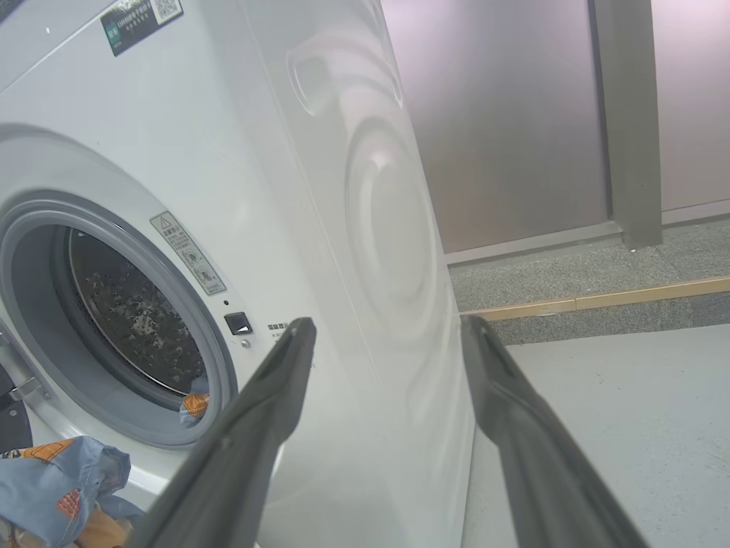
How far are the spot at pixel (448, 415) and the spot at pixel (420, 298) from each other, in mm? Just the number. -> 201
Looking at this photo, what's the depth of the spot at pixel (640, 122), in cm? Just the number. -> 86.2
